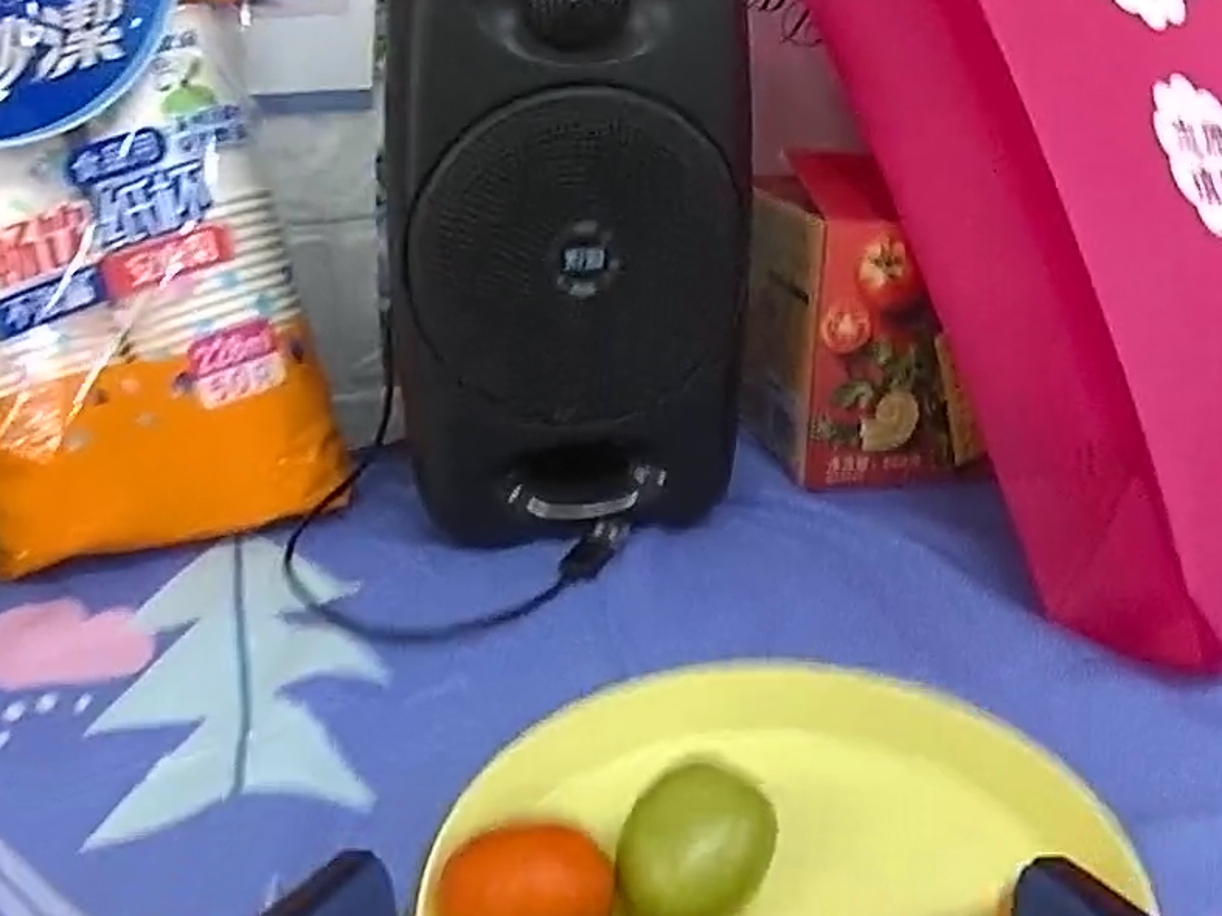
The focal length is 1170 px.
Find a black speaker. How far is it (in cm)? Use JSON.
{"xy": [565, 95], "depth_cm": 34.9}
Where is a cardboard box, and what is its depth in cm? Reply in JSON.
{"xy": [851, 382], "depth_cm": 44.7}
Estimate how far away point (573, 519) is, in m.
0.422
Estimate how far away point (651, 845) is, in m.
0.269
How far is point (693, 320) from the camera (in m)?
0.398
